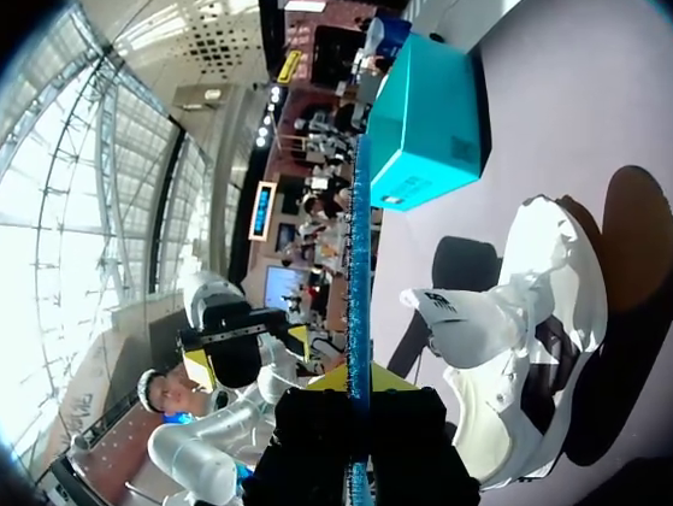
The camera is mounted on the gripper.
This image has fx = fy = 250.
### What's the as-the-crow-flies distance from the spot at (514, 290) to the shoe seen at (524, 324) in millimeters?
Roughly 28 millimetres.

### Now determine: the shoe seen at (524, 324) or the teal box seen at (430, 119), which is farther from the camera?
The teal box is more distant.

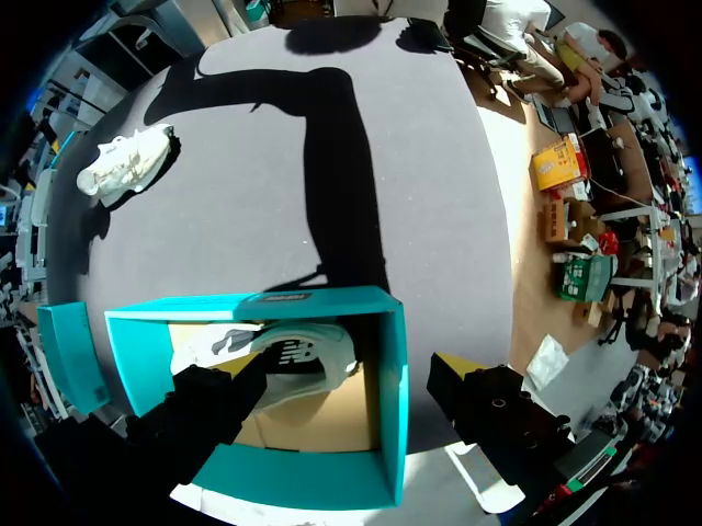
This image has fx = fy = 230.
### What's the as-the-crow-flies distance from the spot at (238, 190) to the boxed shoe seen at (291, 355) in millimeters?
Roughly 252 millimetres.

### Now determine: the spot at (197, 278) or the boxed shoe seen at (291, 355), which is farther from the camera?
The spot at (197, 278) is more distant.

